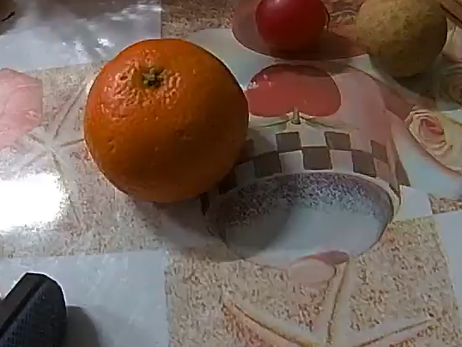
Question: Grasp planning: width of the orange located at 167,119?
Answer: A grasp on the orange located at 167,119 requires a jaw opening of about 36 mm.

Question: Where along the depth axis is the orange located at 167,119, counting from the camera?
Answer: Along the camera's viewing axis, the orange located at 167,119 is 107 mm out.

